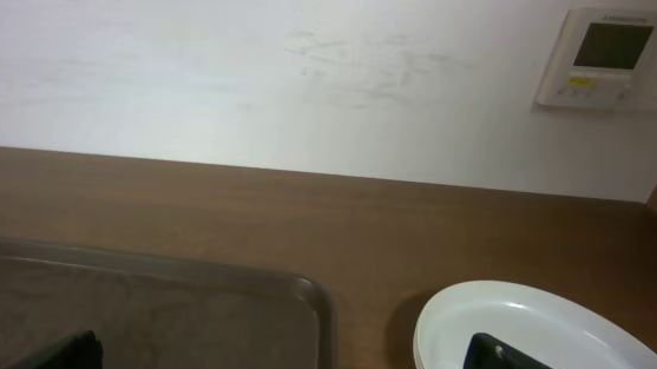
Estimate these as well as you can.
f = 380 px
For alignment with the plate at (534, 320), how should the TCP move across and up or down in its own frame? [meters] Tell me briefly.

Move 0.226 meters to the right and 0.159 meters down.

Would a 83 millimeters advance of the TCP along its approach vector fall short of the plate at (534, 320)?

Yes.

